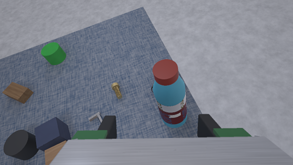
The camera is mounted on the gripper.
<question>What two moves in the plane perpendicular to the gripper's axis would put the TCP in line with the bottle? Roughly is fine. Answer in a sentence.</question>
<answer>Slide 2 centimetres right and 1 centimetre up.</answer>
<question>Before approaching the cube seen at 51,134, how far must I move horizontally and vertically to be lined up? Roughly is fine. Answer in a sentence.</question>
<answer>Translate 16 centimetres left and 8 centimetres down.</answer>
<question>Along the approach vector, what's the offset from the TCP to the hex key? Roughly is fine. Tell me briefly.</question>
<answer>About 18 centimetres, forward only.</answer>
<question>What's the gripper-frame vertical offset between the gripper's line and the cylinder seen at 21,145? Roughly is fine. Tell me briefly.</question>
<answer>Target offset 10 centimetres down.</answer>
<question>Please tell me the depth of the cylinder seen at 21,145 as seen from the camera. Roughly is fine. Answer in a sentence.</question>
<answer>The camera is 31 centimetres from the cylinder seen at 21,145.</answer>
